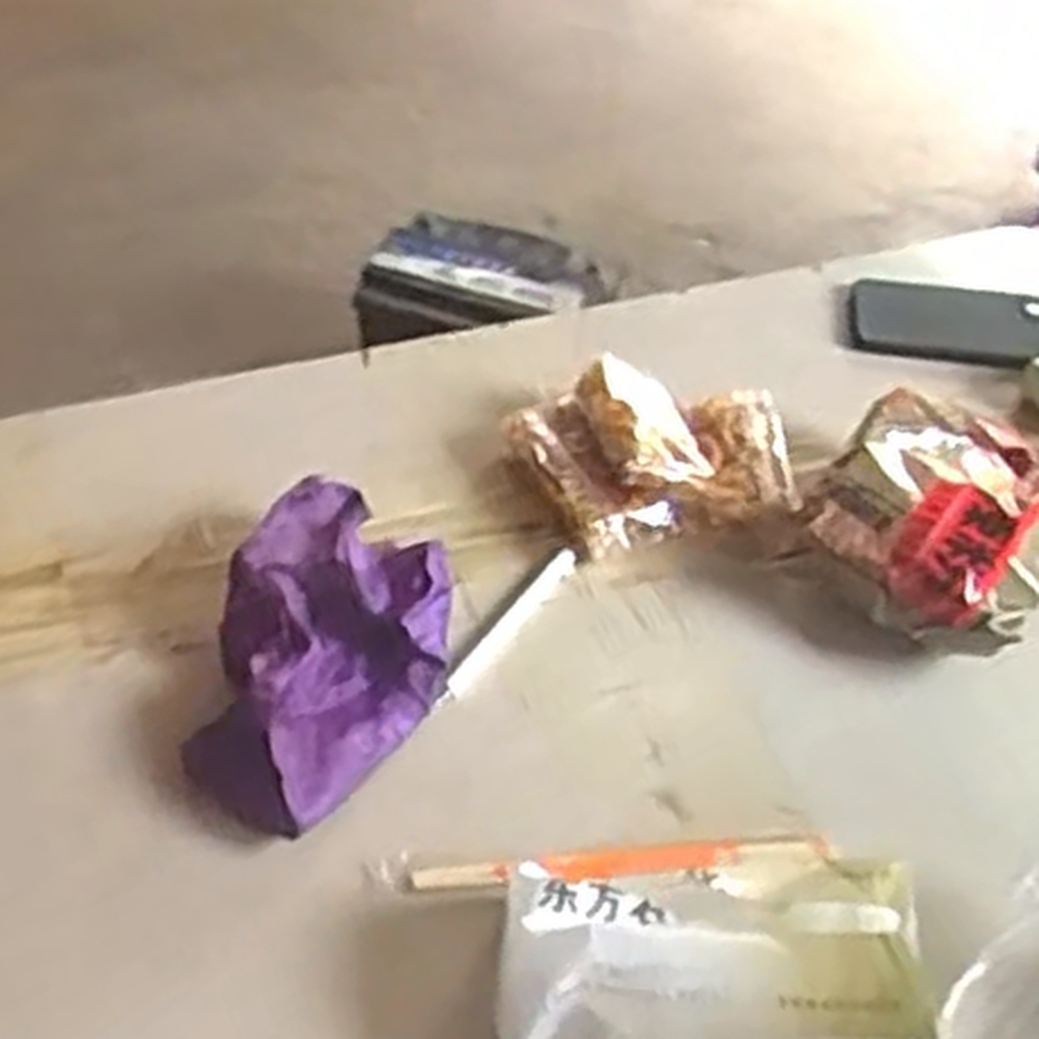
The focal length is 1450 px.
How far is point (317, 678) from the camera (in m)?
0.734
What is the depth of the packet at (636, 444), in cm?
88.0
